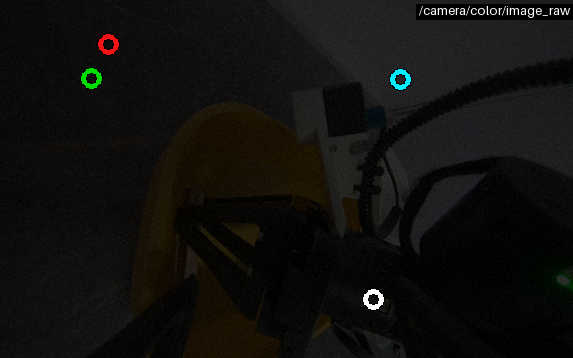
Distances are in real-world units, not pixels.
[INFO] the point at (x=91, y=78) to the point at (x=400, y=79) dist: 22.3 in.
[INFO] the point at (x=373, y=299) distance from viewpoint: 4.1 in.
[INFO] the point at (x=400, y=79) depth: 19.4 in.
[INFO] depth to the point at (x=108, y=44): 5.2 in.
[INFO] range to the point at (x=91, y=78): 4.9 in.
